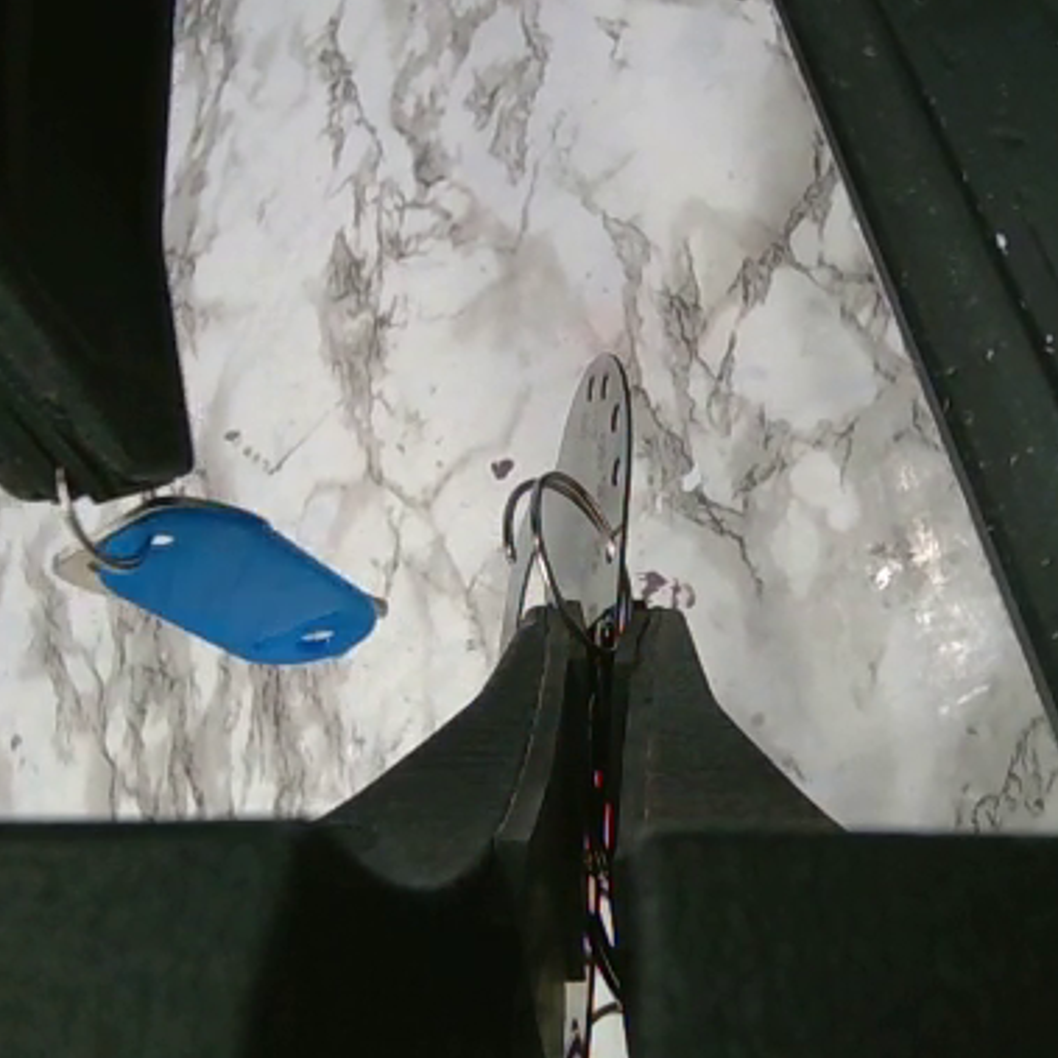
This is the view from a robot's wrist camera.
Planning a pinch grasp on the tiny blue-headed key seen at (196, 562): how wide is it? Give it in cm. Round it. Roughly 2 centimeters.
